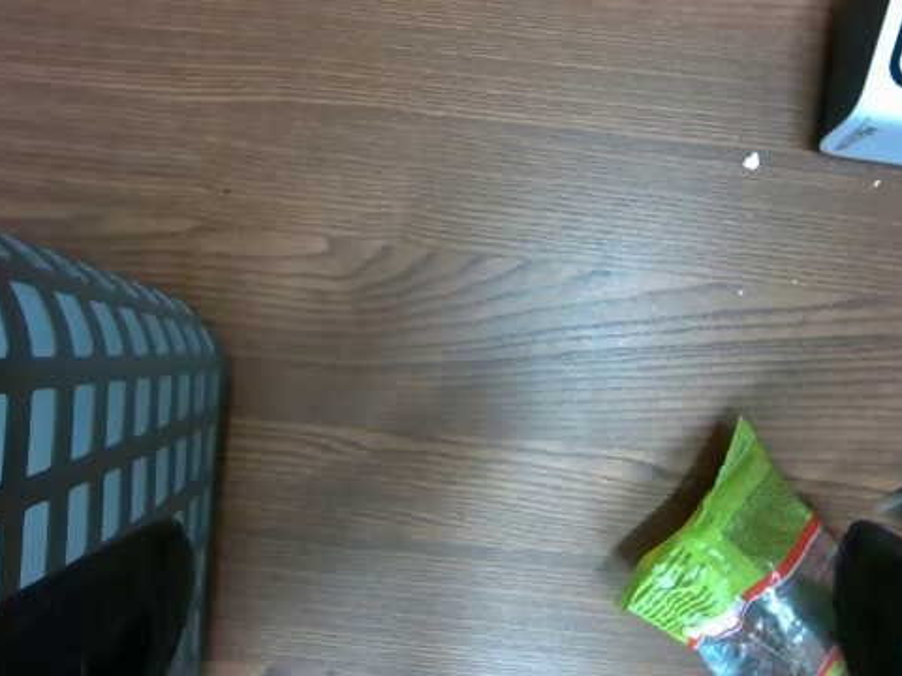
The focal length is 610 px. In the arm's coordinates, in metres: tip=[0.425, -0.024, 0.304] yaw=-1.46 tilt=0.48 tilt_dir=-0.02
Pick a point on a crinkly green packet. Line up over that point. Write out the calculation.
Crinkly green packet: pixel (730, 588)
Going straight down, the gripper lands at: (472, 399)
Gap right in the image ≈ 0.156 m
Gap up in the image ≈ -0.109 m
Image right, in the arm's axes = (cos(yaw), sin(yaw)) = (cos(-1.46), sin(-1.46)) = (0.111, -0.994)
Image up, in the arm's axes = (-sin(yaw), cos(yaw)) = (0.994, 0.111)
Move = gap right * image right + gap up * image up = 0.156 * (0.111, -0.994) + (-0.109) * (0.994, 0.111) = (-0.091, -0.167) m
New position = tip + move = (0.425, -0.024) + (-0.091, -0.167) = (0.334, -0.191) m
Length of the move = sqrt((-0.091)^2 + (-0.167)^2) = 0.190 m
Lined up before moving (within 0.02 m)? 0.190 >= 0.02, so no
